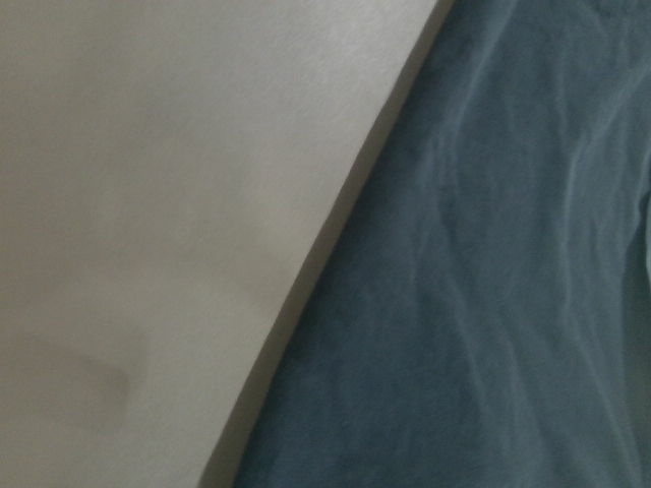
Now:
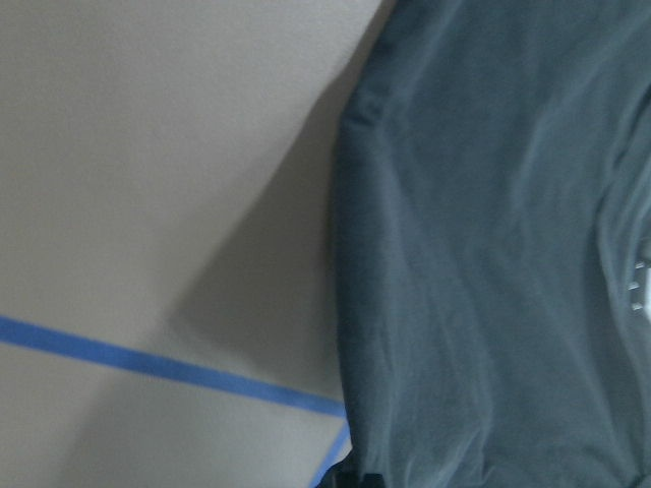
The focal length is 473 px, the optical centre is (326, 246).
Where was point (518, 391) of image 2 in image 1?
out of view
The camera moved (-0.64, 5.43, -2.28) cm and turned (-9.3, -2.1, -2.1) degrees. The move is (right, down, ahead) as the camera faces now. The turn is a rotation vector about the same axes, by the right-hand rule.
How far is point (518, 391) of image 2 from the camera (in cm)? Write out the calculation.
Match in image 1: out of view, so can't triangulate
Depth ≈ 32.1 cm
